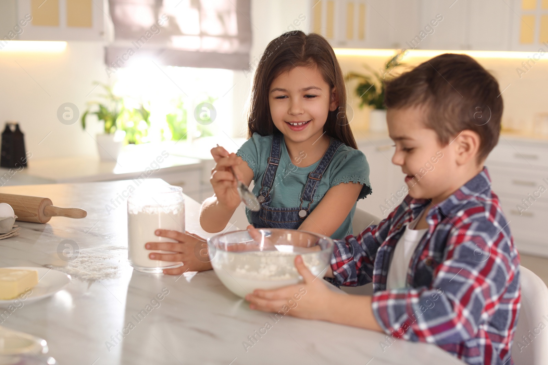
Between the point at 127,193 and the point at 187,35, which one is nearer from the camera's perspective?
the point at 127,193

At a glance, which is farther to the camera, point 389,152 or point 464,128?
point 389,152

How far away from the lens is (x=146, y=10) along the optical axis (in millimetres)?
3180

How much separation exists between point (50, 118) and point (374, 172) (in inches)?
91.0

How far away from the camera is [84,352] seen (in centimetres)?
67

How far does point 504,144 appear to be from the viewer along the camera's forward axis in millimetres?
3682

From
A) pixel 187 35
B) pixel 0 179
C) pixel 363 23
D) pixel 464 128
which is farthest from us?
pixel 363 23

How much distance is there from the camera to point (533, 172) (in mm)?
3574

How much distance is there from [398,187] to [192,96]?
1.86 meters

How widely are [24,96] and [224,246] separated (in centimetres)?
242

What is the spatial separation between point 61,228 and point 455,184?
3.18 ft

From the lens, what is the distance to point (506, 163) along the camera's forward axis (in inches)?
145

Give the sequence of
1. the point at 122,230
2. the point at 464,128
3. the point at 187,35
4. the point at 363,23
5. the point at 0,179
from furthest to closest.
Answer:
the point at 363,23 > the point at 187,35 > the point at 0,179 > the point at 122,230 > the point at 464,128

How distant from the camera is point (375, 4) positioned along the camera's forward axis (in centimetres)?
415

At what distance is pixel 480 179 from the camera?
2.83 feet

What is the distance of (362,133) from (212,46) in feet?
4.64

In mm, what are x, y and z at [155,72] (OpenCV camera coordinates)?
(-819, -763, 3389)

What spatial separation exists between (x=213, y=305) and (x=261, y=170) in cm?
73

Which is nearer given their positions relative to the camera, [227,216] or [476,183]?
[476,183]

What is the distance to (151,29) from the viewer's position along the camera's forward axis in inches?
127

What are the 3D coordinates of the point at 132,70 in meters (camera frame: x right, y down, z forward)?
(-0.95, -0.75, 3.27)

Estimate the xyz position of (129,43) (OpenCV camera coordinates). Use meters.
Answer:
(-0.92, -0.89, 3.13)

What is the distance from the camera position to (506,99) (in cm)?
405
